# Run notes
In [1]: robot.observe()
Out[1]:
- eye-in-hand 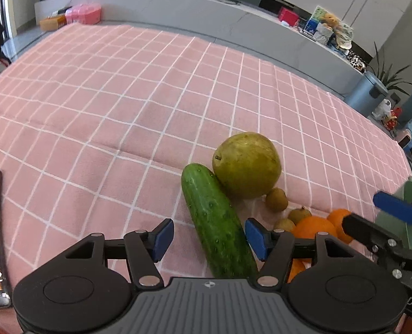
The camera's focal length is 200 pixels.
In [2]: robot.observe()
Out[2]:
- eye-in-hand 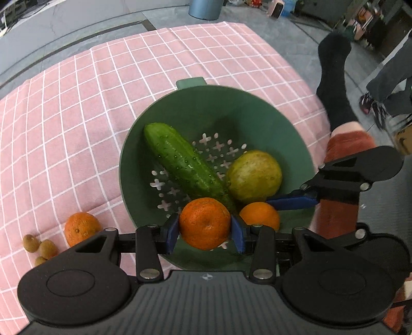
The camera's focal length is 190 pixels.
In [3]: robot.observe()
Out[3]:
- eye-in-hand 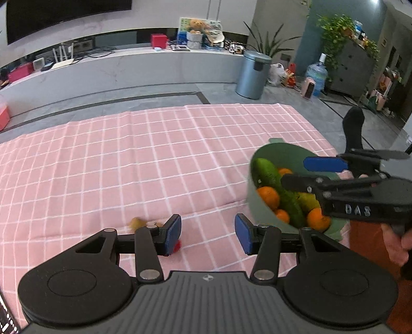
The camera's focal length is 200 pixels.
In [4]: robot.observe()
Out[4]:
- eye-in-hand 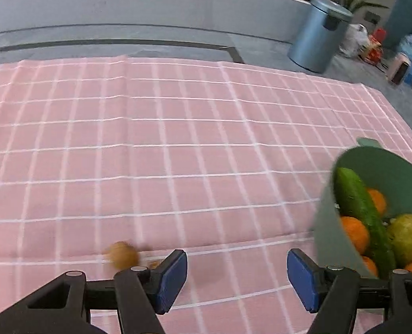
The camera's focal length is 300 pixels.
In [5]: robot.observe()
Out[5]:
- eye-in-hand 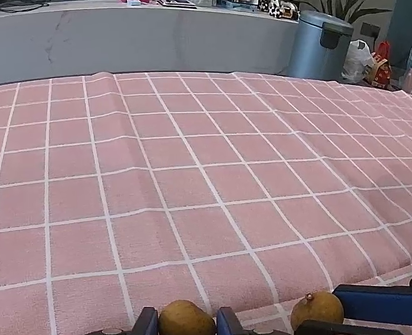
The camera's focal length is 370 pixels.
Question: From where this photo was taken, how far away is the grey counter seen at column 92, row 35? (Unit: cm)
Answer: The grey counter seen at column 92, row 35 is at a depth of 141.5 cm.

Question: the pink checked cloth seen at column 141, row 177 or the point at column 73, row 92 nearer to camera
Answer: Comparing the pink checked cloth seen at column 141, row 177 with the point at column 73, row 92, the nearer to the camera is the pink checked cloth seen at column 141, row 177.

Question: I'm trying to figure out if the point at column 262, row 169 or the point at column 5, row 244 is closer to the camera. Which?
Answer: Between the point at column 262, row 169 and the point at column 5, row 244, the one that comes first in depth is the point at column 5, row 244.

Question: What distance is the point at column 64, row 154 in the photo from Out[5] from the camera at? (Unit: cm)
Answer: The camera is separated from the point at column 64, row 154 in the photo from Out[5] by 28.0 cm.

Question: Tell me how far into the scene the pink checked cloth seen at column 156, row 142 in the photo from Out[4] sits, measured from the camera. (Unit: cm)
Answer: In camera coordinates, the pink checked cloth seen at column 156, row 142 in the photo from Out[4] has a depth of 35.1 cm.

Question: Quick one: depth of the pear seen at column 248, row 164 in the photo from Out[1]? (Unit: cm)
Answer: From the look of it, the pear seen at column 248, row 164 in the photo from Out[1] is 15.9 cm from the camera.

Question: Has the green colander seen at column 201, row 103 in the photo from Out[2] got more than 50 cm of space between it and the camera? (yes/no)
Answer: no

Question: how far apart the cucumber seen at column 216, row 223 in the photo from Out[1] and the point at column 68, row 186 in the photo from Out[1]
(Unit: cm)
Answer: The vector from the cucumber seen at column 216, row 223 in the photo from Out[1] to the point at column 68, row 186 in the photo from Out[1] has a length of 16.1 cm.

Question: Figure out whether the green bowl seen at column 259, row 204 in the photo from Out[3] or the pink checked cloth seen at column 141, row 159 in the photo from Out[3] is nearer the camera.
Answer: Comparing the pink checked cloth seen at column 141, row 159 in the photo from Out[3] and the green bowl seen at column 259, row 204 in the photo from Out[3], the smaller distance from the camera belongs to the green bowl.

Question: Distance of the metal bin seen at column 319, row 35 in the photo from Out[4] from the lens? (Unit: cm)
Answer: The distance from the camera to the metal bin seen at column 319, row 35 in the photo from Out[4] is 137.2 cm.

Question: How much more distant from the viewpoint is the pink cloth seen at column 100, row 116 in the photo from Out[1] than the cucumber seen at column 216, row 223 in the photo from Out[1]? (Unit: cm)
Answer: Along the viewing axis, the pink cloth seen at column 100, row 116 in the photo from Out[1] lies beyond the cucumber seen at column 216, row 223 in the photo from Out[1] by 8.7 cm.

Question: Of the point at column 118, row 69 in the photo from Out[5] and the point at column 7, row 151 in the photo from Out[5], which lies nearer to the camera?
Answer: From the camera's viewpoint, the closer of the point at column 118, row 69 in the photo from Out[5] and the point at column 7, row 151 in the photo from Out[5] is the point at column 7, row 151 in the photo from Out[5].

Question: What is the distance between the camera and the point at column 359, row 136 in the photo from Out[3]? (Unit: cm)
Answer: The point at column 359, row 136 in the photo from Out[3] lies at roughly 44.9 cm from the camera.

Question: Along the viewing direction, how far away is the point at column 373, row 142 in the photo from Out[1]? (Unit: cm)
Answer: Along the camera's viewing axis, the point at column 373, row 142 in the photo from Out[1] is 36.2 cm out.

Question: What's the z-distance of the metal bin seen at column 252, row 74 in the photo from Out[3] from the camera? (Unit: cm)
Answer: The estimated depth of the metal bin seen at column 252, row 74 in the photo from Out[3] from the camera is 143.1 cm.

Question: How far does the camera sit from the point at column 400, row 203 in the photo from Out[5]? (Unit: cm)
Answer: The scene depth at the point at column 400, row 203 in the photo from Out[5] is 29.3 cm.

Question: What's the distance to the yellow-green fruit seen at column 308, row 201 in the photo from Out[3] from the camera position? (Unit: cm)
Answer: The yellow-green fruit seen at column 308, row 201 in the photo from Out[3] lies at roughly 30.3 cm from the camera.

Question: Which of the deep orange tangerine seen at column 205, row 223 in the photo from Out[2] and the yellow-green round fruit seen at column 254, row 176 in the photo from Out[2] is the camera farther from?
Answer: In terms of distance to the camera, between the deep orange tangerine seen at column 205, row 223 in the photo from Out[2] and the yellow-green round fruit seen at column 254, row 176 in the photo from Out[2] the larger belongs to the yellow-green round fruit.

